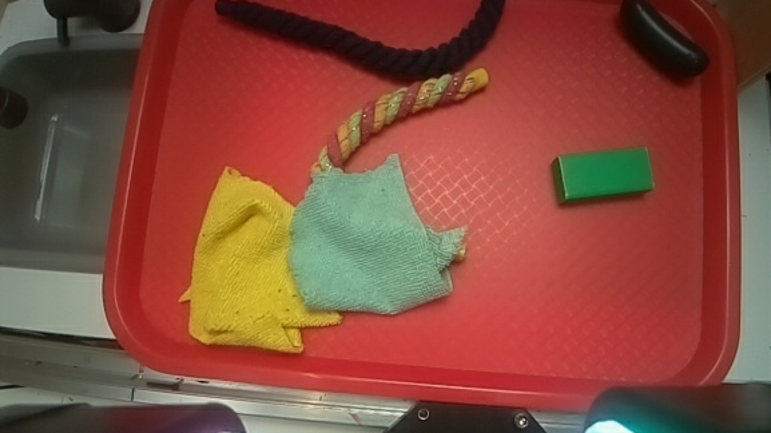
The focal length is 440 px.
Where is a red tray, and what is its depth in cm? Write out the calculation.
Pixel: (642, 314)
Edge pixels: (123, 151), (737, 200)
Apparent size = √((737 − 123)² + (200 − 151)²) = 616 px
Real size ≈ 41.0 cm
Depth = focal length × real size ÷ apparent size = 440 × 41.0 ÷ 616 = 29.3 cm
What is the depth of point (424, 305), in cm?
28.6
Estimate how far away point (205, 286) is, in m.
0.285
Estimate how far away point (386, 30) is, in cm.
30.6
